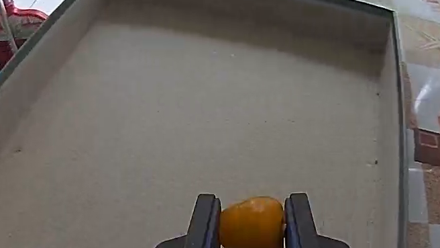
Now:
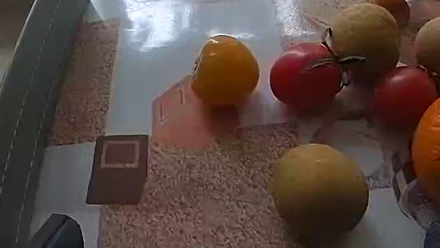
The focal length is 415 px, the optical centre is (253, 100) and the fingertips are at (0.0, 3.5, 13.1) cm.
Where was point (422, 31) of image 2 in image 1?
out of view
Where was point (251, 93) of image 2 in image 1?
out of view
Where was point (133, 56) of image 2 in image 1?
[419, 89]
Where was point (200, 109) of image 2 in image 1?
out of view
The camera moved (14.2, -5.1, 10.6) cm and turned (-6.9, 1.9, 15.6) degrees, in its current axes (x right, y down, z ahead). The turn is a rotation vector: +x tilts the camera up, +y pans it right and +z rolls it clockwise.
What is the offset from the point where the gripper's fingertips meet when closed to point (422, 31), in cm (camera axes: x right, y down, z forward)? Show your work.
Match in image 1: out of view, so can't triangulate
Depth ≈ 13.6 cm
Right of the camera ≈ 6.0 cm
Down from the camera ≈ -2.4 cm
Offset = (right, down, depth) - fingertips = (6.0, -2.4, 13.6) - (0.0, 3.5, 13.1) = (6.0, -5.9, 0.5) cm
Is that point where the fingertips would close? no
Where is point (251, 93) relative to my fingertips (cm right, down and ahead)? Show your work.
Match in image 1: out of view, so can't triangulate
Depth ≈ 13.8 cm
Right of the camera = (x - centre x) * depth / focal length = (251 - 253) * 13.8 / 415 = -0.1 cm
Down from the camera = (y - centre y) * depth / focal length = (93 - 100) * 13.8 / 415 = -0.2 cm
Offset = (right, down, depth) - fingertips = (-0.1, -0.2, 13.8) - (0.0, 3.5, 13.1) = (-0.1, -3.7, 0.7) cm
Is that point where the fingertips would close? no
